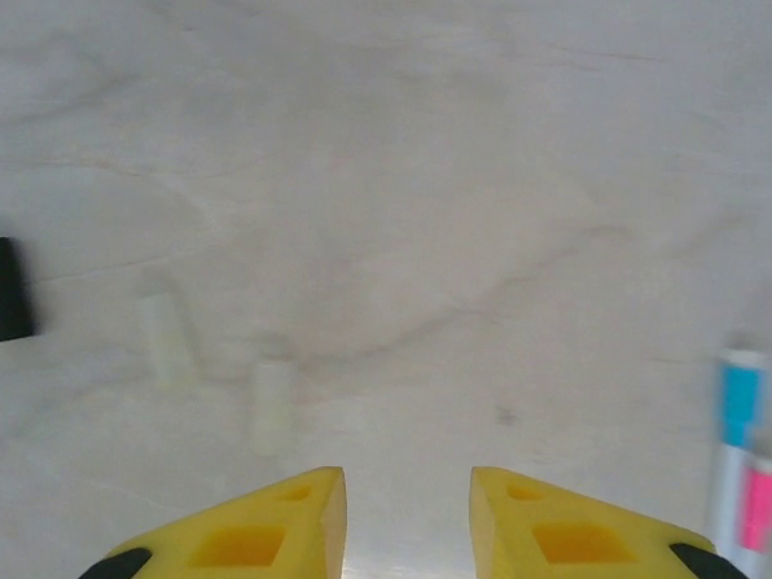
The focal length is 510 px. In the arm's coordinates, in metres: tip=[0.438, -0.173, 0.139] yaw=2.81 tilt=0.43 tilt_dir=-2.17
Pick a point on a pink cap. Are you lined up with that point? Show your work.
Pink cap: pixel (764, 482)
Going straight down, the gripper lands at: (372, 375)
Gap right in the picture: about 0.169 m
Gap up in the picture: about -0.051 m
Picture right, in the arm's axes = (cos(yaw), sin(yaw)) = (cos(2.81), sin(2.81)) = (-0.946, 0.326)
Picture up, in the arm's axes = (-sin(yaw), cos(yaw)) = (-0.326, -0.946)
Move = gap right * picture right + gap up * picture up = 0.169 * (-0.946, 0.326) + (-0.051) * (-0.326, -0.946) = (-0.143, 0.103) m
Target = tip + move = (0.438, -0.173) + (-0.143, 0.103) = (0.295, -0.070) m
Length of the move = sqrt((-0.143)^2 + 0.103^2) = 0.176 m
Lined up (within 0.02 m)? 0.176 >= 0.02, so no
